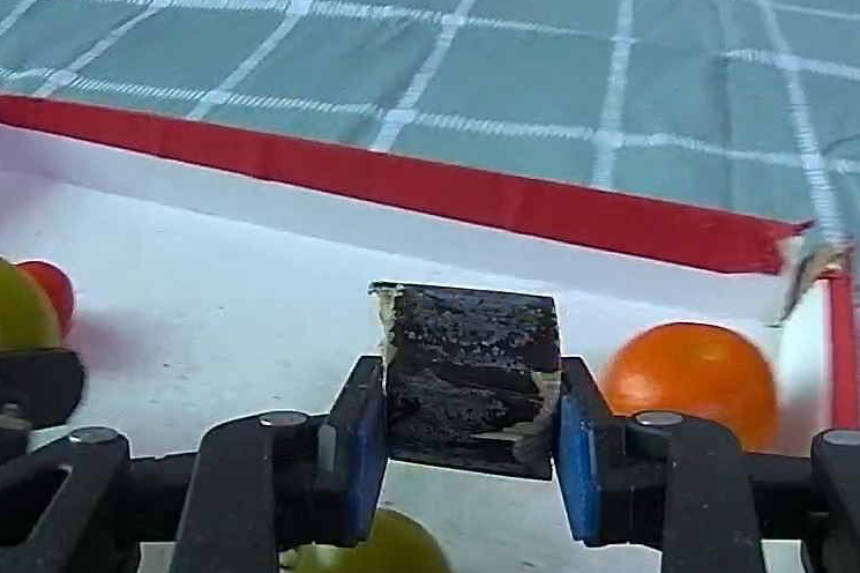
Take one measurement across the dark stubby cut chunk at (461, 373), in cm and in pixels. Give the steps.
Real size ≈ 2.8 cm
Edges: (454, 465), (469, 290)
Size in pixels = √((469 - 454)² + (465 - 290)²) = 176 px
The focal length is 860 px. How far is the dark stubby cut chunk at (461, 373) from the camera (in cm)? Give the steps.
Depth = focal length · real size / size in pixels = 860 · 2.8 / 176 = 13.7 cm
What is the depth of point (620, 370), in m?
0.207
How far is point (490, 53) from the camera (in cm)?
43.8
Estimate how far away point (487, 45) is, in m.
0.446
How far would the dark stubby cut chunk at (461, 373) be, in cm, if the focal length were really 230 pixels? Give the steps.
Depth = focal length · real size / size in pixels = 230 · 2.8 / 176 = 3.7 cm
